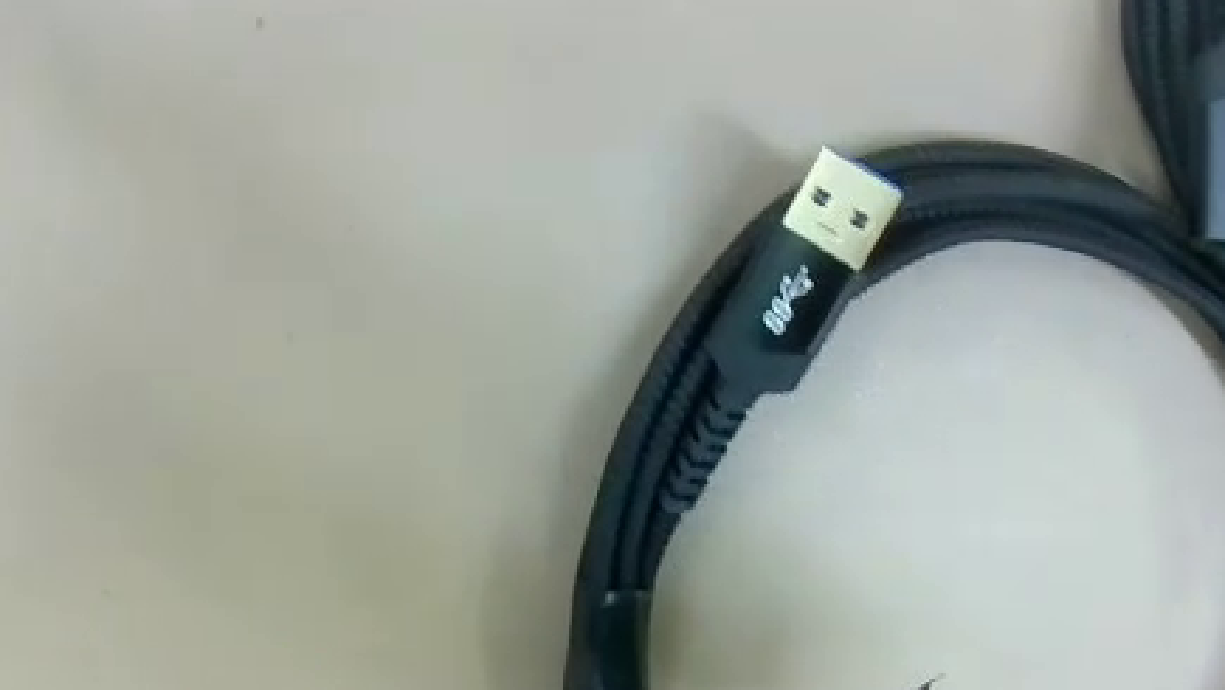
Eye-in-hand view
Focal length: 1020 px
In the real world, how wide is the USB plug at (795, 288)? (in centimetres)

Close to 1.4 centimetres.

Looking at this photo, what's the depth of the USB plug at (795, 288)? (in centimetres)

I'd say 13.7 centimetres.

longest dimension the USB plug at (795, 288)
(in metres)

About 0.037 metres, I think.

